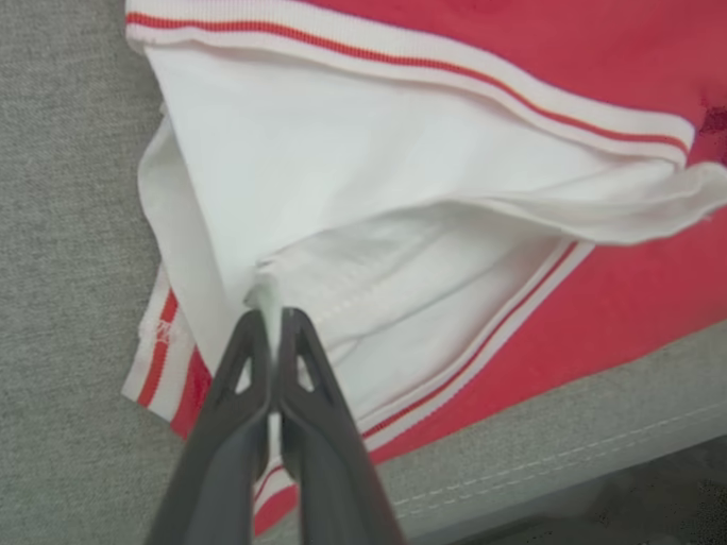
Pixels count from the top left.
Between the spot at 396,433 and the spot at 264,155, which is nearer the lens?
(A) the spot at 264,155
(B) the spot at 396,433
(A)

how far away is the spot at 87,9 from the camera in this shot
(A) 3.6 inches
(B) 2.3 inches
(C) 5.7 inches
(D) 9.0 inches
(C)

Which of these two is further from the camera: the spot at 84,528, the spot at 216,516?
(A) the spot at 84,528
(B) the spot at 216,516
(A)

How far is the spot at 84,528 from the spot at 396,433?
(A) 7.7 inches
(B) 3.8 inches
(B)

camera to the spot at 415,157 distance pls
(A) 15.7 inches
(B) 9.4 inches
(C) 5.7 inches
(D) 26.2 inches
(C)

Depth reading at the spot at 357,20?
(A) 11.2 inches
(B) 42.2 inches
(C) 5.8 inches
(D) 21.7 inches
(C)

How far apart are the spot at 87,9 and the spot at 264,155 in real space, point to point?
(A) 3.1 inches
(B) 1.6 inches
(A)

